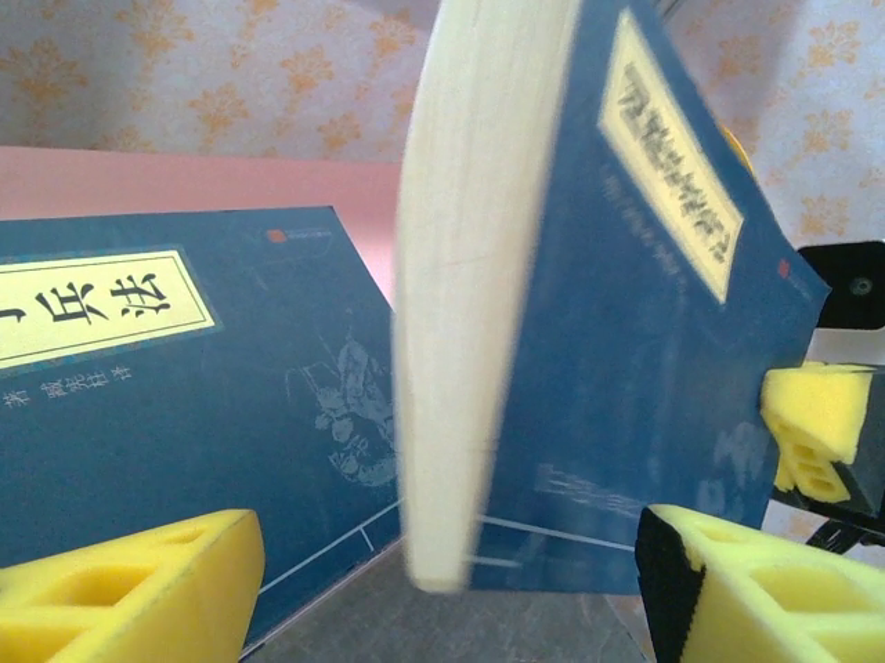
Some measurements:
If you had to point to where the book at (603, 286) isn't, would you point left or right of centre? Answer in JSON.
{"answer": "left"}
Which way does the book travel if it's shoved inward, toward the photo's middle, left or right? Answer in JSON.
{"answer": "left"}
